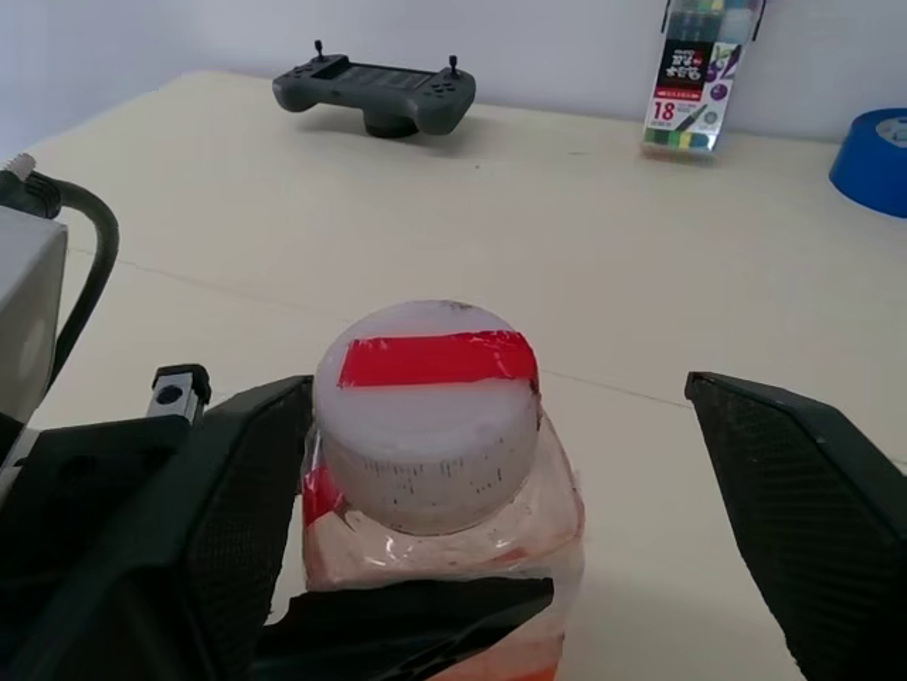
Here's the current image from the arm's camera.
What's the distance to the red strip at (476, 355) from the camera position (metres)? 0.091 m
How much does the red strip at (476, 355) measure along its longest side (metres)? 0.031 m
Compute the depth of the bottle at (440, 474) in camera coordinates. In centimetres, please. 8.2 cm
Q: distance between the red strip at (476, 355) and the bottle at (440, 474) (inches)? 0.8 in
